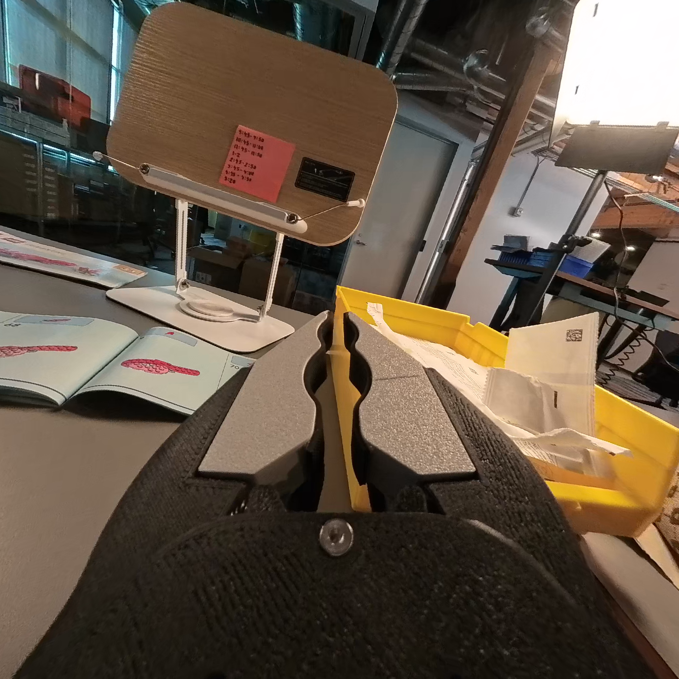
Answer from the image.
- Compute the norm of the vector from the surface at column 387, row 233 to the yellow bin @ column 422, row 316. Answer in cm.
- 383 centimeters
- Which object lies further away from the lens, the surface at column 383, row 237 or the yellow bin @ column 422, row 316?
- The surface at column 383, row 237
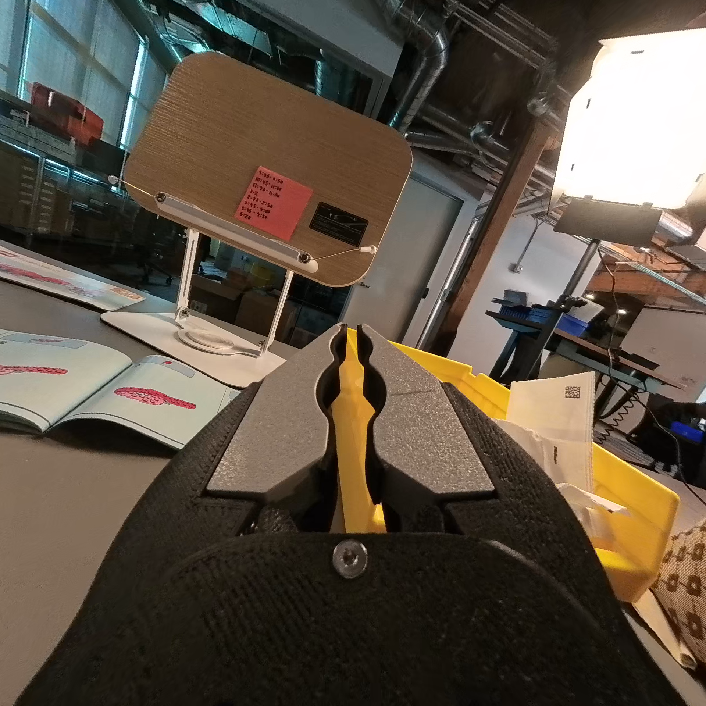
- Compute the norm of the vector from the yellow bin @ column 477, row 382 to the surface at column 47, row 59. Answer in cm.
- 513 centimeters
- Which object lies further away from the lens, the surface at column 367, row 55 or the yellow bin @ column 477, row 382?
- The surface at column 367, row 55
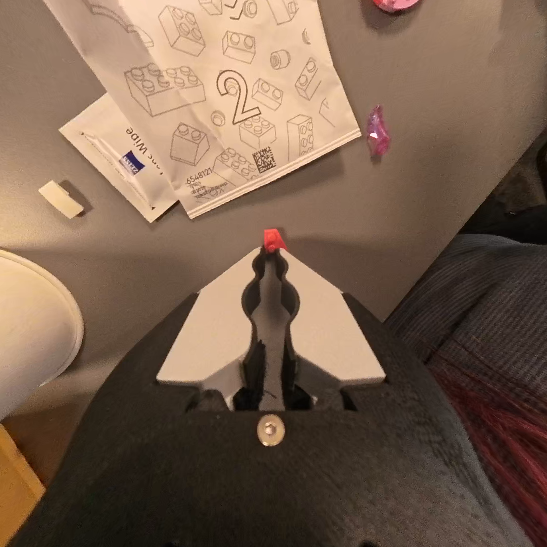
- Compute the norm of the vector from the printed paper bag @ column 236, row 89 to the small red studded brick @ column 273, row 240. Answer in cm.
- 8 centimeters
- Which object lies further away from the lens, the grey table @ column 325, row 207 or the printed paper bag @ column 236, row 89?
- The grey table
